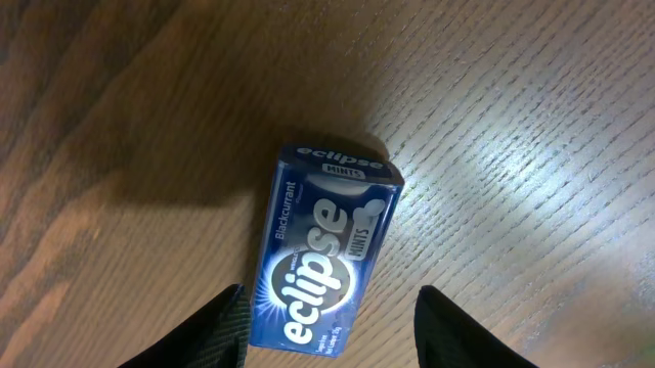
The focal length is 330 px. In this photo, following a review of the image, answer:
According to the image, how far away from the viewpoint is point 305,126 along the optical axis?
0.372 ft

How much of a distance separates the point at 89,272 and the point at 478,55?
16.8 cm

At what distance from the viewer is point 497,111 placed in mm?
114

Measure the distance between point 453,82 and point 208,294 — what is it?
0.13m

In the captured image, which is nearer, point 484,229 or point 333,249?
point 333,249

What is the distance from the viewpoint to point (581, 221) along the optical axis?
13.3 centimetres

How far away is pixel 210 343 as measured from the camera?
6.8 cm

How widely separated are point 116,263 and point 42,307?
4.3 cm

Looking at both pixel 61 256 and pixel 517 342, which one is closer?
pixel 61 256

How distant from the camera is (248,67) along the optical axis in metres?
0.10

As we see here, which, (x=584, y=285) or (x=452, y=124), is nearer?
(x=452, y=124)

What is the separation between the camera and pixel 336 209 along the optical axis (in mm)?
101

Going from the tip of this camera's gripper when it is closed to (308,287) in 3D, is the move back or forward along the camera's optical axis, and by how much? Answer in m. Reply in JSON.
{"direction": "forward", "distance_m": 0.018}

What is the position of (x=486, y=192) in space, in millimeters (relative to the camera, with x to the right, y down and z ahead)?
(60, 3, 126)

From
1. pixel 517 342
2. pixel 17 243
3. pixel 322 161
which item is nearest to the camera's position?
pixel 322 161

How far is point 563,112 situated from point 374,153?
0.07 m

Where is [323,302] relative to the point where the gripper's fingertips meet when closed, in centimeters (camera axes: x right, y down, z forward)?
(-0.1, 0.7, 2.0)

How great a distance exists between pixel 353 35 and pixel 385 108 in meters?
0.03

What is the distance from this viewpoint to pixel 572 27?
10.4 cm

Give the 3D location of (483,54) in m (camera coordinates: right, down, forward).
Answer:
(0.049, -0.042, 0.106)

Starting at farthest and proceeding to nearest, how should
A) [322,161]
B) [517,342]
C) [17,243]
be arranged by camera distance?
[517,342] → [17,243] → [322,161]

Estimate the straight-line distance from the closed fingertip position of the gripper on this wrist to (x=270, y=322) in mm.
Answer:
35

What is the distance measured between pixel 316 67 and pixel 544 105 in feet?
0.26

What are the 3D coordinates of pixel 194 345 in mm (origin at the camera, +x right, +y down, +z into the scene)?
(-25, 30, 61)

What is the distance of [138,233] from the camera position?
12.8cm

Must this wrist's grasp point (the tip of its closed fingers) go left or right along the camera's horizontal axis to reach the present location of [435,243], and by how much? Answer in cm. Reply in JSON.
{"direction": "right", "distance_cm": 4.4}

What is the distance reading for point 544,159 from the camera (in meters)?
0.12
